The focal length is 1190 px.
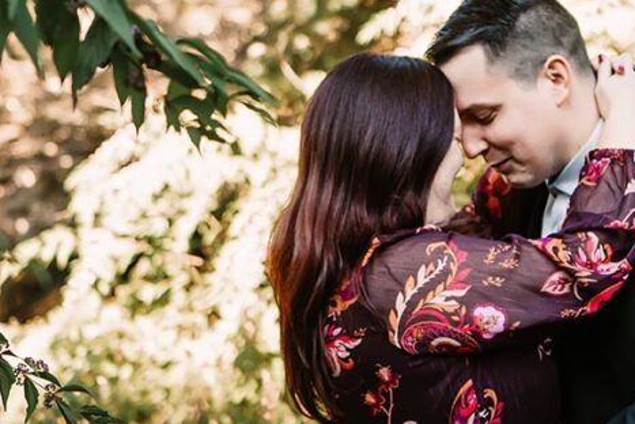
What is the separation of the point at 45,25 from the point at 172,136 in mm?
3400

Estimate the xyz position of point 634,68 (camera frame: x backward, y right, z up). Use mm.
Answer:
(-2489, 675, 308)

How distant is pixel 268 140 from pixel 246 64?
1680mm

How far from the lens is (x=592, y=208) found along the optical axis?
202 cm

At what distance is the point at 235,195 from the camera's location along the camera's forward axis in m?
5.04

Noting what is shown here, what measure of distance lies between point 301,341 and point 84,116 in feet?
20.8

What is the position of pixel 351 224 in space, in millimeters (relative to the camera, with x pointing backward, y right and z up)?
(-2079, 60, -23)

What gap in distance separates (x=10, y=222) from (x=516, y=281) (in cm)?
672

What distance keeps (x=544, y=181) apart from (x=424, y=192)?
443 mm

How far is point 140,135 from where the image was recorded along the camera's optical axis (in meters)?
5.00

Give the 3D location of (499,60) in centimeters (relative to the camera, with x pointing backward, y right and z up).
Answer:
(-236, 36, 30)

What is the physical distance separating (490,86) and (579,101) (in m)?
0.22

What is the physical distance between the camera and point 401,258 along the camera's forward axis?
2018 mm

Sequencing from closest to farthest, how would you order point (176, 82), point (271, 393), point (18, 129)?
point (176, 82) → point (271, 393) → point (18, 129)

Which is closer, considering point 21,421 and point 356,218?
point 356,218

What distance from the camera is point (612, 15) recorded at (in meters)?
4.03

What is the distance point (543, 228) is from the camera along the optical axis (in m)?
2.50

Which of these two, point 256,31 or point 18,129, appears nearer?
point 256,31

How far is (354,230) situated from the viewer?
2.07 metres

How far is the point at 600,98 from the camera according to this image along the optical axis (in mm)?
2331

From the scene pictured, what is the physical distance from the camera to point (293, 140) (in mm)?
4458

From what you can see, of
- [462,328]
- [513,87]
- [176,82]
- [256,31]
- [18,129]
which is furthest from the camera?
[18,129]

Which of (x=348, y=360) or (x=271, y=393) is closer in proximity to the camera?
(x=348, y=360)
